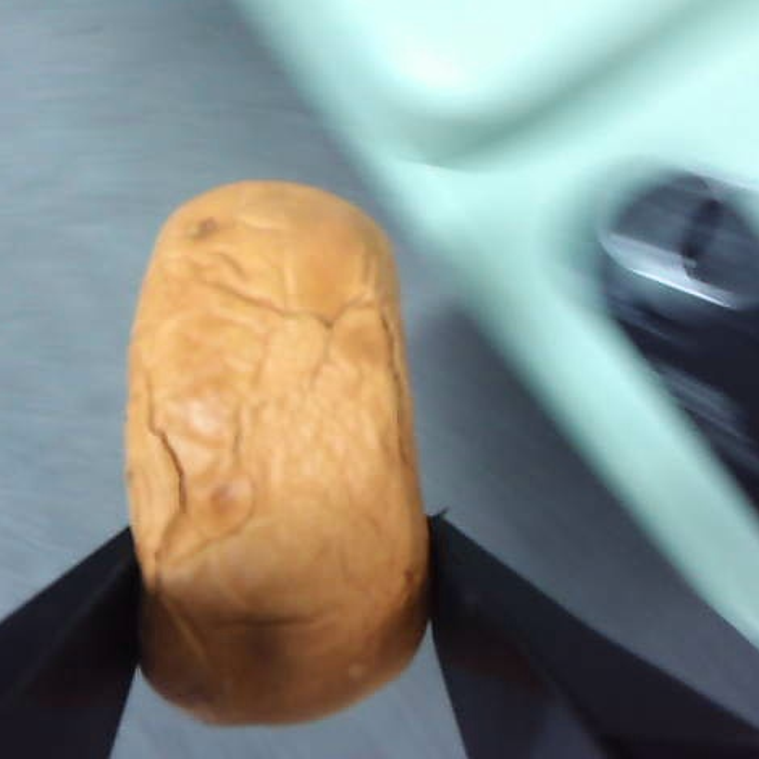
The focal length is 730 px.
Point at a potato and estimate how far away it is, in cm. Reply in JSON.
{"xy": [275, 452], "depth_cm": 9.7}
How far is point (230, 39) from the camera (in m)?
0.280
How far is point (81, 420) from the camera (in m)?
0.266
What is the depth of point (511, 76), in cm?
17.8
